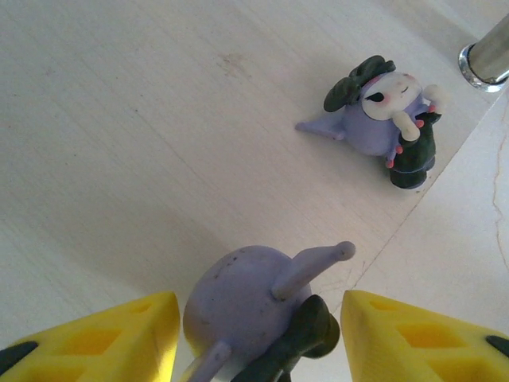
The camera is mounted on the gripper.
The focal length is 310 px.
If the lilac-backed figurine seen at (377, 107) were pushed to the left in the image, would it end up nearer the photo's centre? yes
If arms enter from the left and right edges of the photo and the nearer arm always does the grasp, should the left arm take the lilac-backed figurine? no
